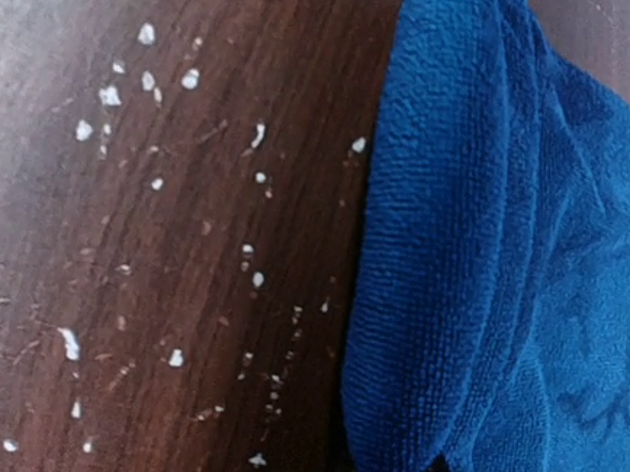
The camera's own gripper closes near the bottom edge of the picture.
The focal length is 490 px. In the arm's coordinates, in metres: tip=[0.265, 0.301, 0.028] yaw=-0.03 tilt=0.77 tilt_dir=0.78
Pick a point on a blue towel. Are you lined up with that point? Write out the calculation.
Blue towel: at (550, 318)
Spot straight below the gripper: (354, 436)
Gap right in the image ≈ 0.063 m
Gap up in the image ≈ 0.022 m
Image right, in the arm's axes = (cos(yaw), sin(yaw)) = (cos(-0.03), sin(-0.03)) = (1.000, -0.030)
Image up, in the arm's axes = (-sin(yaw), cos(yaw)) = (0.030, 1.000)
Move = gap right × image right + gap up × image up = 0.063 × (1.000, -0.030) + 0.022 × (0.030, 1.000) = (0.064, 0.020) m
Target = tip + move = (0.265, 0.301) + (0.064, 0.020) = (0.329, 0.321) m
Length of the move = √(0.064² + 0.020²) = 0.067 m
Lined up (within 0.02 m)? 0.067 ≥ 0.02, so no
